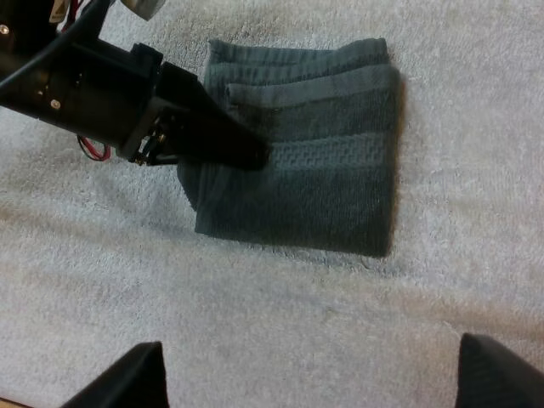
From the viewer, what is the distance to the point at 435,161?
28.7 cm

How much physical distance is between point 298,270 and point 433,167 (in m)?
0.10

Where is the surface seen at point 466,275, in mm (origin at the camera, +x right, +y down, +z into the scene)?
(98, 33, 271)

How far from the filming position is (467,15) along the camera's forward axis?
300 millimetres

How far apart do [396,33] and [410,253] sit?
0.435 feet

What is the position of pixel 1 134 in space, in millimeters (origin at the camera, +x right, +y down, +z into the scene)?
(-216, -60, 408)

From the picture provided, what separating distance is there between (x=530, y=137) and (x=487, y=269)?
3.01 inches

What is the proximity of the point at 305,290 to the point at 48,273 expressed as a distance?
0.627 feet

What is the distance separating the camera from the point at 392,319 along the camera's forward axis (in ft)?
0.90

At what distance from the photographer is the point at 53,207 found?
37.7cm

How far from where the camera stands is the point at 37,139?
397 millimetres

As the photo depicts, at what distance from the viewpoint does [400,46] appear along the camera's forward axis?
0.31 metres

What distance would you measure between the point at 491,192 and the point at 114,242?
23.7 cm

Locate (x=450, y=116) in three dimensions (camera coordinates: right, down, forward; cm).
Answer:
(9.6, -5.4, 29.1)

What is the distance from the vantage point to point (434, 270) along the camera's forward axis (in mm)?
274

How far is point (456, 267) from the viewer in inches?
10.73

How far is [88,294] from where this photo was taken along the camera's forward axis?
1.146 feet

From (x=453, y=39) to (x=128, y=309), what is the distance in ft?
0.84
